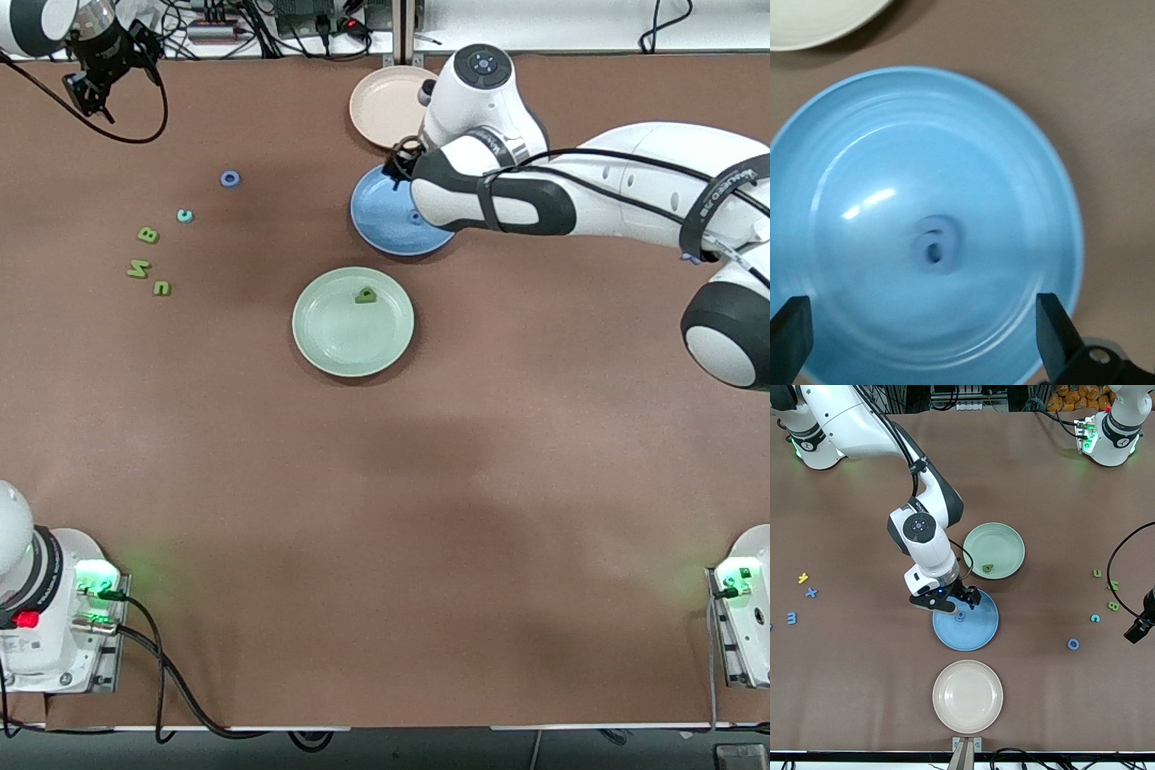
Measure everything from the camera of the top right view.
tool tip to the blue plate near [830, 171] (cm): 12
depth at the small blue letter near [936, 247] (cm): 23
